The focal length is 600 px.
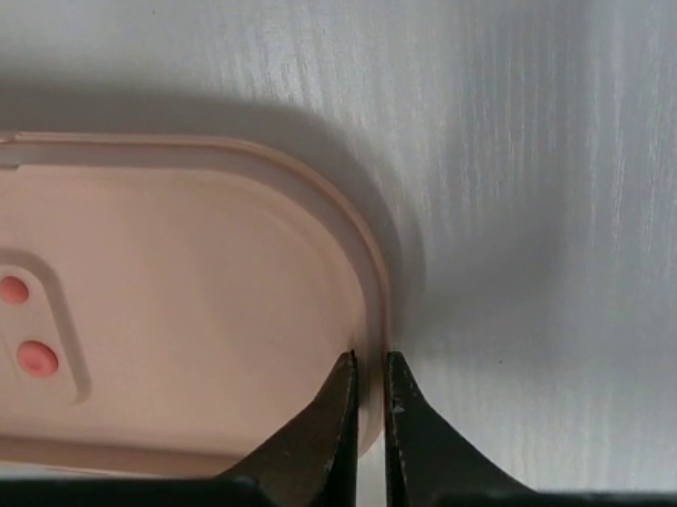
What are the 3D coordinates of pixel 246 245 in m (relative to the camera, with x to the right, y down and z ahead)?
(-0.021, -0.002, 0.141)

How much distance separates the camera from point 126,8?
0.459 feet

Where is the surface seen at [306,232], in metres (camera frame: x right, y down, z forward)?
(-0.007, -0.005, 0.136)

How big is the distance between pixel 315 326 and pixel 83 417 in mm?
80

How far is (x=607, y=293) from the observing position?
0.124 meters

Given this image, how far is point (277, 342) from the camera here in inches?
5.99

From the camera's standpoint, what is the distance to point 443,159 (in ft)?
0.412

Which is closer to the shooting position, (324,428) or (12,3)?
(324,428)

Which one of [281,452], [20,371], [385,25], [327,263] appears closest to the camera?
[281,452]

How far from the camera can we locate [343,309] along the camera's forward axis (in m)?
0.142

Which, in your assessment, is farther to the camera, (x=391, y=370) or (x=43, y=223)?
(x=43, y=223)

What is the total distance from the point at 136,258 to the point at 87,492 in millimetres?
120

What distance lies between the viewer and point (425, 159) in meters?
0.127

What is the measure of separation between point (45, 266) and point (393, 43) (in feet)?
0.331

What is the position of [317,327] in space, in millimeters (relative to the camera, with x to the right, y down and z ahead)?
(-5, 18, 147)

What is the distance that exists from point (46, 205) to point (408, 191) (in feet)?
0.278

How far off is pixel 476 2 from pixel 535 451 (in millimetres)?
109

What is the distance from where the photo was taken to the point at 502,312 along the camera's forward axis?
0.447 feet

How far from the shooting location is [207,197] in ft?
0.452

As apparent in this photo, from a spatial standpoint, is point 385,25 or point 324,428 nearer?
point 324,428

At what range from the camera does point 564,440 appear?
0.146 meters

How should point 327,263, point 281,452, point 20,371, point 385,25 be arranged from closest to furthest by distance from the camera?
point 281,452 → point 385,25 → point 327,263 → point 20,371

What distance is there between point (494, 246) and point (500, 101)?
0.104ft
